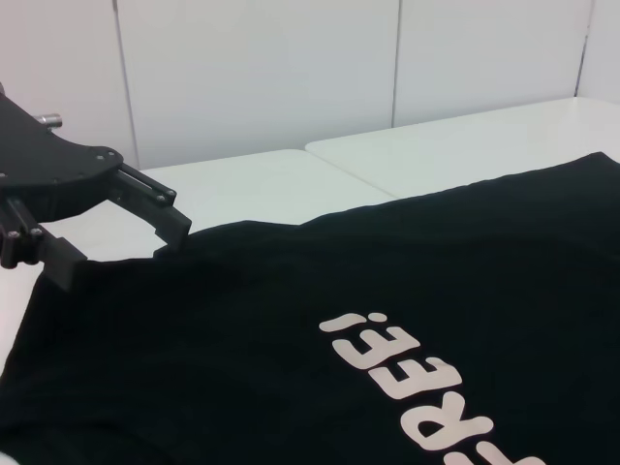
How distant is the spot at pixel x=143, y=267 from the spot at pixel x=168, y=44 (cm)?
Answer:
39cm
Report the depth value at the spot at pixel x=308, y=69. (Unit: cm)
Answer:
84cm
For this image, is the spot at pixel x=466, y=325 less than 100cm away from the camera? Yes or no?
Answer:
Yes
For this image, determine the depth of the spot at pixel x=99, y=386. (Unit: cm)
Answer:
35cm
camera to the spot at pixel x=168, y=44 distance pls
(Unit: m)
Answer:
0.74m
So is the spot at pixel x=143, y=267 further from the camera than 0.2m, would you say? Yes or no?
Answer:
Yes
